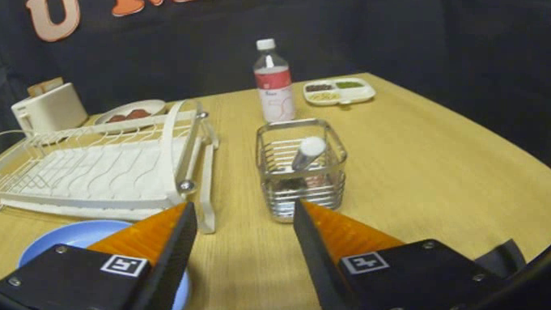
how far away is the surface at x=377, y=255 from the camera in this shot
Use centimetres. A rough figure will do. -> approx. 9 centimetres
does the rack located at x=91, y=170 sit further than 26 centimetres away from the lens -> yes
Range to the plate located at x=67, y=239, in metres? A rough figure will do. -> approx. 0.22 metres
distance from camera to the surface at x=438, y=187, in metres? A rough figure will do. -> approx. 0.28 metres
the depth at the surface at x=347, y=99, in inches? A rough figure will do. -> approx. 21 inches
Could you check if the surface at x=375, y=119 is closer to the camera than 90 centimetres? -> yes
